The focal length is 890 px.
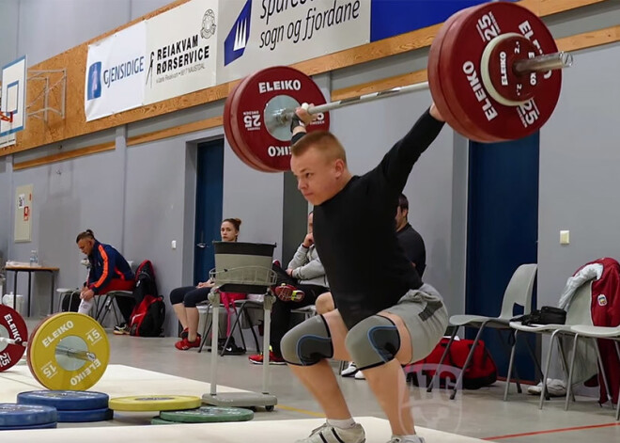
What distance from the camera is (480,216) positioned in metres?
6.55

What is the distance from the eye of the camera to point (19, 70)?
12594mm

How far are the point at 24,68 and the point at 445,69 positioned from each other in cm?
1053

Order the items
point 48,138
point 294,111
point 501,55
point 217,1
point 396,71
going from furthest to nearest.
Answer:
point 48,138
point 217,1
point 396,71
point 294,111
point 501,55

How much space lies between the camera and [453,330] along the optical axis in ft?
18.9

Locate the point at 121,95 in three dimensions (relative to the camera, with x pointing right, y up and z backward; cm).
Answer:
(-227, 152, -1075)

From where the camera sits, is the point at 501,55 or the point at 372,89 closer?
the point at 501,55

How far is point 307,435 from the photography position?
11.3ft

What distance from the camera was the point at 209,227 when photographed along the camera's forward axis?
952cm

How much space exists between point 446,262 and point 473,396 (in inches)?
52.6

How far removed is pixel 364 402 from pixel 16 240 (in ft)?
32.7

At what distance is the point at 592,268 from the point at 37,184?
32.5ft

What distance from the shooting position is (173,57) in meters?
9.73

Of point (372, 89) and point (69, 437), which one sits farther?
point (372, 89)

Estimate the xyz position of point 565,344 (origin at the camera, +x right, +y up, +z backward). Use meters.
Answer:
(1.55, -0.75, -5.40)

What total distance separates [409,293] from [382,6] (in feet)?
15.0

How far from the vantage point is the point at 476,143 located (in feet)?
21.7

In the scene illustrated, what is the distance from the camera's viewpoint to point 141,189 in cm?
1041

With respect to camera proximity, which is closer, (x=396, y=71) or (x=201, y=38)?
(x=396, y=71)

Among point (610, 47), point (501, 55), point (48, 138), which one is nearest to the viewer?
point (501, 55)

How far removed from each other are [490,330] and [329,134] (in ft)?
12.2

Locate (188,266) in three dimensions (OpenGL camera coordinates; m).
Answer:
(-1.30, -0.48, -9.50)

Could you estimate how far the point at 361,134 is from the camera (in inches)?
289
